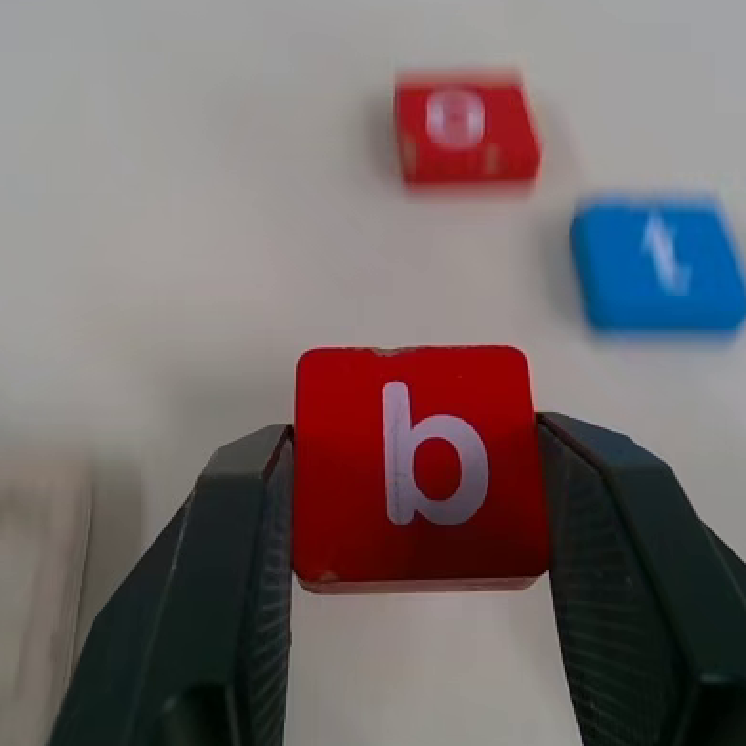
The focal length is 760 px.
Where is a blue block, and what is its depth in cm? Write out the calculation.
Pixel: (659, 268)
Opposite edges: (577, 266), (741, 266)
Apparent span = 741 - 577 = 164 px
Actual span ~ 3.4 cm
Depth = focal length * actual span / apparent span = 760 * 3.4 / 164 = 15.8 cm
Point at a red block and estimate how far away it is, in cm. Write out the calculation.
Pixel: (416, 472)
Opposite edges: (417, 350), (421, 588)
Apparent span = sqrt((421 - 417)**2 + (588 - 350)**2) = 238 px
Actual span ~ 3.3 cm
Depth = focal length * actual span / apparent span = 760 * 3.3 / 238 = 10.5 cm
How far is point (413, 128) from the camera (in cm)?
17.8
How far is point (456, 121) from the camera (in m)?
0.179
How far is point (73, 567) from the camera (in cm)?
12.6
